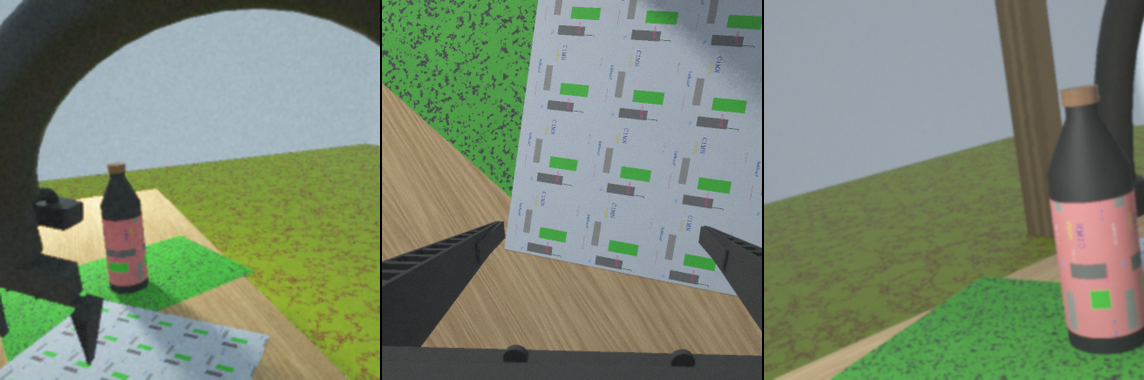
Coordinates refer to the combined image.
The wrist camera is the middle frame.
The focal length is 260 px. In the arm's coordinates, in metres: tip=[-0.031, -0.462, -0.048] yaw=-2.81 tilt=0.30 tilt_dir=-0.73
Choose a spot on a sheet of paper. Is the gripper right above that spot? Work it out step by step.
Sheet of paper: pixel (720, 130)
Where the gripper would land: (612, 224)
Error right in the image: about 0.074 m
Error up in the image: about 0.069 m
Image right, in the arm's axes = (cos(yaw), sin(yaw)) = (cos(-2.81), sin(-2.81)) = (-0.946, -0.326)
Image up, in the arm's axes = (-sin(yaw), cos(yaw)) = (0.326, -0.946)
Move = error right * image right + error up * image up = 0.074 * (-0.946, -0.326) + 0.069 * (0.326, -0.946) = (-0.048, -0.089) m
New position = tip + move = (-0.031, -0.462) + (-0.048, -0.089) = (-0.079, -0.551) m
Distance to move = sqrt((-0.048)^2 + (-0.089)^2) = 0.101 m
Lined up (within 0.02 m)? 0.101 >= 0.02, so no
